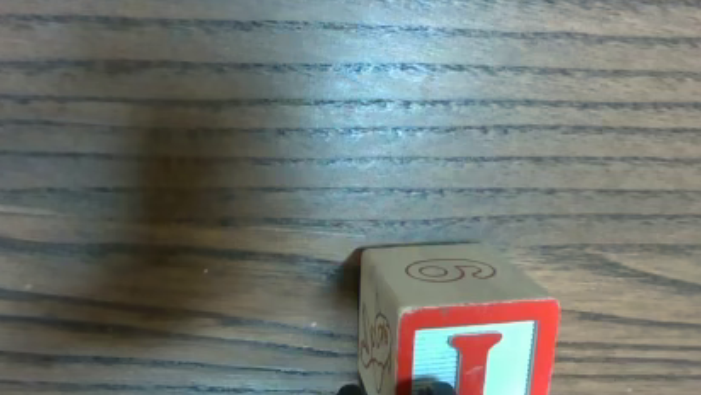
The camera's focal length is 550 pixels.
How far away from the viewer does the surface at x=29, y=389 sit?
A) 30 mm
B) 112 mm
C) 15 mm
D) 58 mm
B
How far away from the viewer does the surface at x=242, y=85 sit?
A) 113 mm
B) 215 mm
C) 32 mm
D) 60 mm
A
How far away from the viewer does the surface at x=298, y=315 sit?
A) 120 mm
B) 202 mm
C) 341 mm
A
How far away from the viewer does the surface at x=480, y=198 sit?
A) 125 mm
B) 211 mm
A
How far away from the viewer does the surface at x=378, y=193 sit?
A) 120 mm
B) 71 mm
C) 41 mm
A
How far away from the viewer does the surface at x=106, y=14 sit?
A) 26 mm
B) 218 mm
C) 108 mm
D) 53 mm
C
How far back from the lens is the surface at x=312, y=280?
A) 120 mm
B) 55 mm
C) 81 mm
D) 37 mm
A
